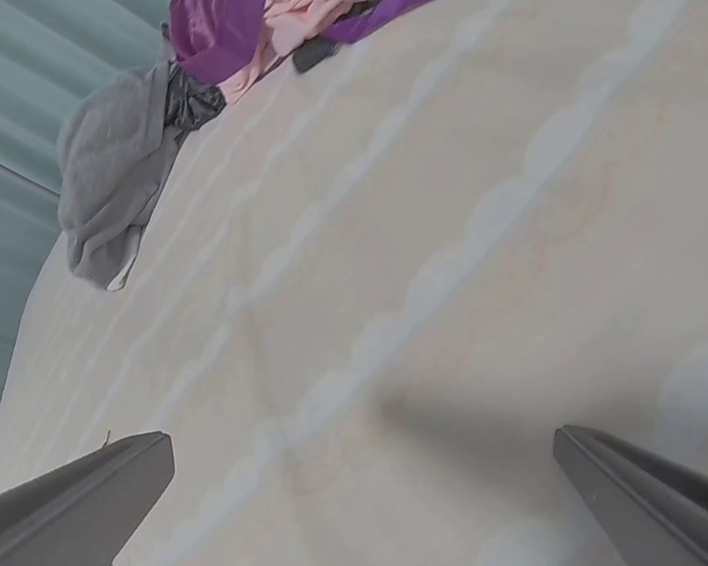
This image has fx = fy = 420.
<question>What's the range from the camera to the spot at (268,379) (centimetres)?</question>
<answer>That's 17.5 centimetres.</answer>
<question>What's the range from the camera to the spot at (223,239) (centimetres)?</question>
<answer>That's 25.5 centimetres.</answer>
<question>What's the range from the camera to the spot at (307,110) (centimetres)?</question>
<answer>That's 24.4 centimetres.</answer>
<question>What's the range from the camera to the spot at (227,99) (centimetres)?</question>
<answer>That's 36.8 centimetres.</answer>
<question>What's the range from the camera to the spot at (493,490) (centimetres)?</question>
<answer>That's 9.7 centimetres.</answer>
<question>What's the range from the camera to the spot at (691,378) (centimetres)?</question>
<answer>That's 7.4 centimetres.</answer>
